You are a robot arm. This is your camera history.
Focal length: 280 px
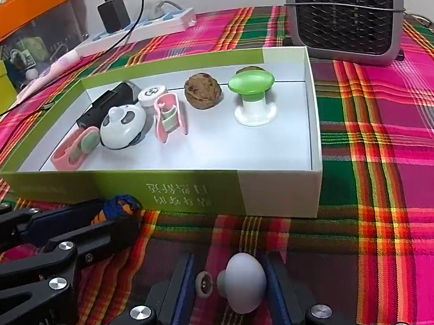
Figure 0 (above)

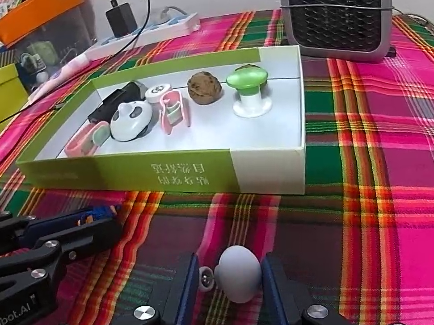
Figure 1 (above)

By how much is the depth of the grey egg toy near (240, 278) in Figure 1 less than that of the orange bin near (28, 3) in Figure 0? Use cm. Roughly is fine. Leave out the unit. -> 25
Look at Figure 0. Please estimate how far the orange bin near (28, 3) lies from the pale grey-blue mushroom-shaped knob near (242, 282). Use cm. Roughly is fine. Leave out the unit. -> 66
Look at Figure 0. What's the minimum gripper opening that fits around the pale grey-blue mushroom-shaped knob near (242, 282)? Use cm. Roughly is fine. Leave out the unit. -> 2
